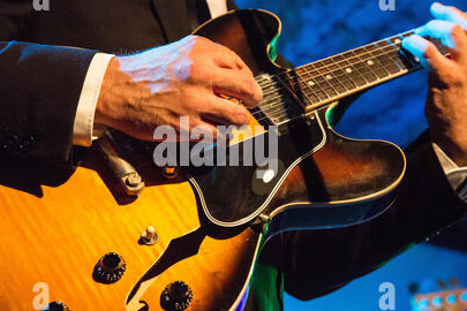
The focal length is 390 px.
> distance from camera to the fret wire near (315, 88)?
Around 0.480 meters.
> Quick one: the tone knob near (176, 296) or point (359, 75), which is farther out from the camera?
Point (359, 75).
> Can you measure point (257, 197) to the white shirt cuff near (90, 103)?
Around 0.191 meters.
